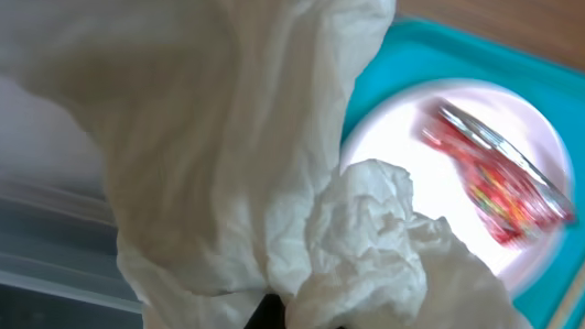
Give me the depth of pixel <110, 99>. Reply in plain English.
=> From where the picture was taken, pixel <110, 99> is about 24.8 centimetres away.
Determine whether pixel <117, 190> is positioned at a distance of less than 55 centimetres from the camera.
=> Yes.
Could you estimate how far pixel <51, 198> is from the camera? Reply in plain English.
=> The depth of pixel <51, 198> is 26.6 centimetres.
